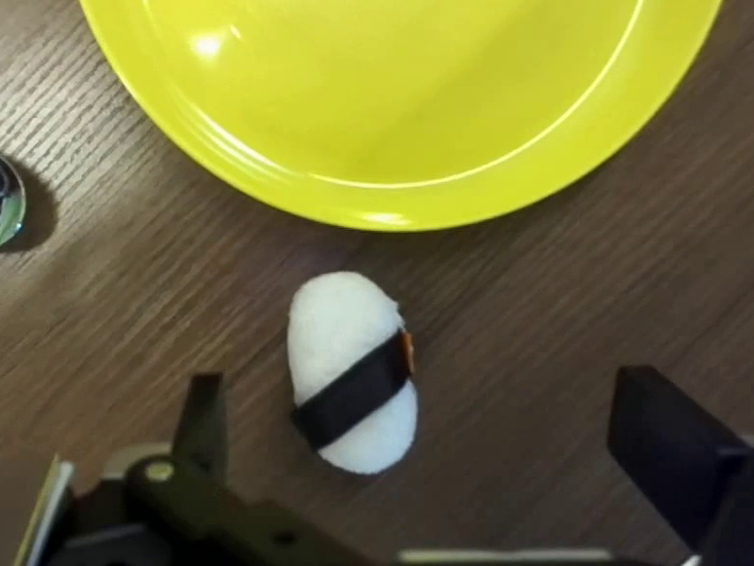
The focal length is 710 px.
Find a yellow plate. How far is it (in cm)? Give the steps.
Pixel: (396, 202)
Edge pixels: (132, 96), (669, 96)
Apparent size = 669 - 132 = 537 px
Actual size ≈ 14.3 cm
Depth = focal length * actual size / apparent size = 710 * 14.3 / 537 = 18.9 cm
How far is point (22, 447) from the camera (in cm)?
21.5
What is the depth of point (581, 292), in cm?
21.6
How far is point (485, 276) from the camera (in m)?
0.214
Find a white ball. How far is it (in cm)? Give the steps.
Pixel: (342, 327)
Edge pixels: (343, 271), (361, 474)
Apparent size = sqrt((361 - 343)^2 + (474 - 271)^2) = 204 px
Actual size ≈ 5.7 cm
Depth = focal length * actual size / apparent size = 710 * 5.7 / 204 = 19.8 cm
